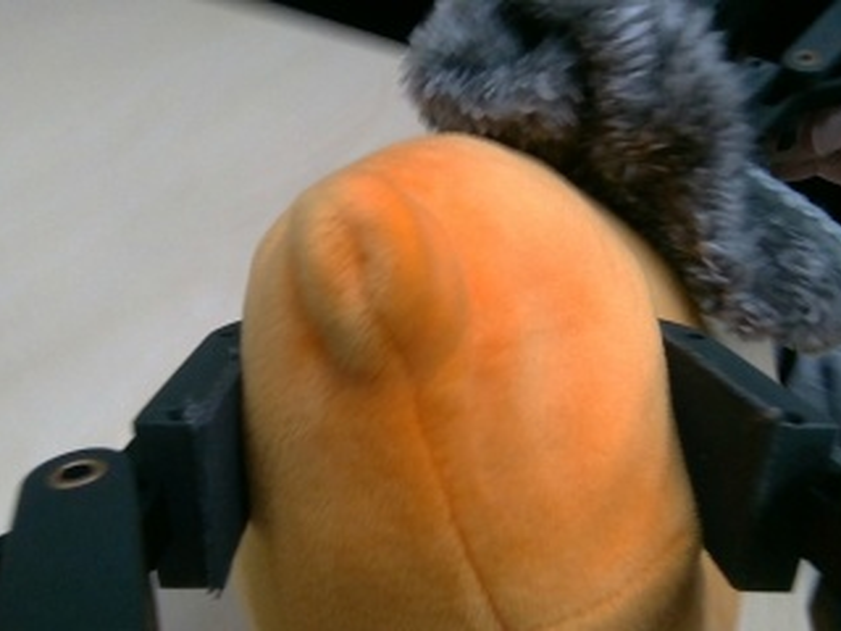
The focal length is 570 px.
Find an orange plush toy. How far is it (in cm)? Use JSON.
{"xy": [463, 435], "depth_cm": 7.0}
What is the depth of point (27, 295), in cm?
21.8
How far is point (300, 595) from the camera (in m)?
0.077
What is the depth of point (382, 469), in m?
0.072
